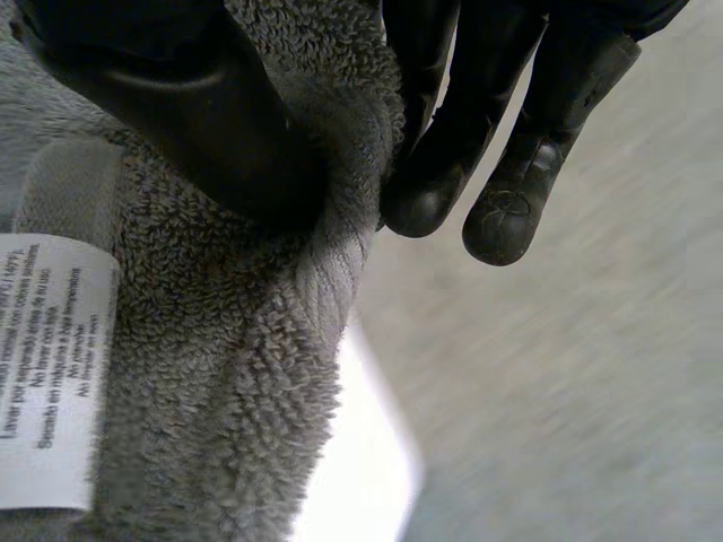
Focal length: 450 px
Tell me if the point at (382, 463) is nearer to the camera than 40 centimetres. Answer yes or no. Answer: No.
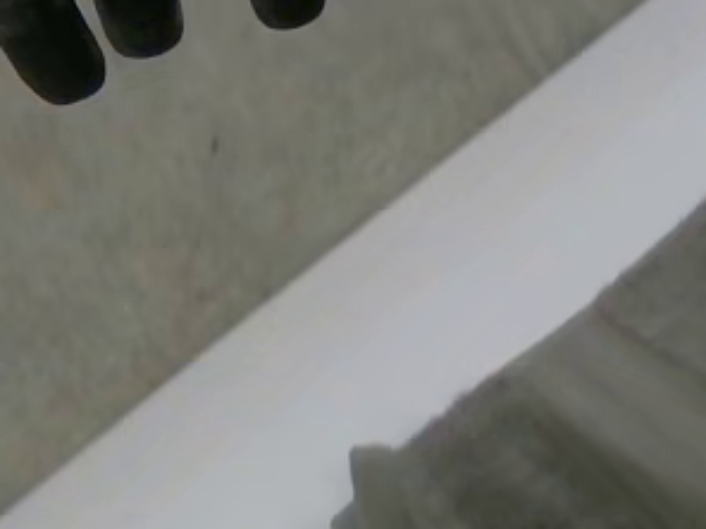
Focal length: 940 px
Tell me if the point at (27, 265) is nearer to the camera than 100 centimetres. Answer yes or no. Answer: Yes.
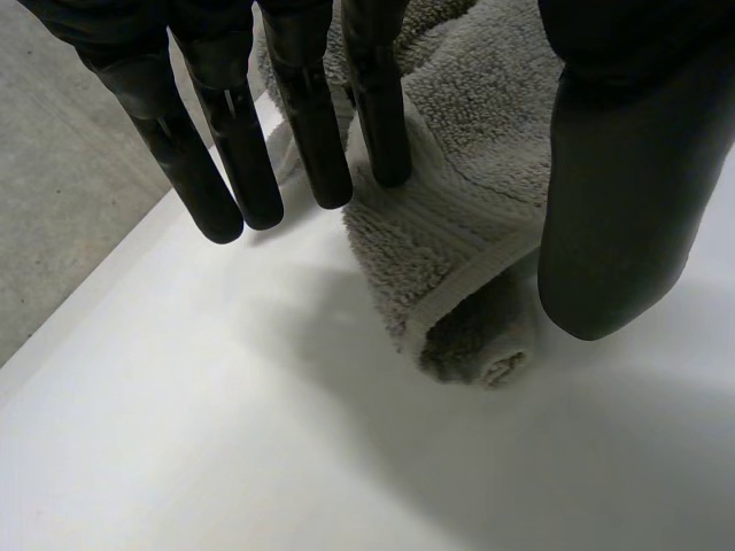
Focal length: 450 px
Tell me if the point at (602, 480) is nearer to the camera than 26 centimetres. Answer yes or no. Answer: Yes.
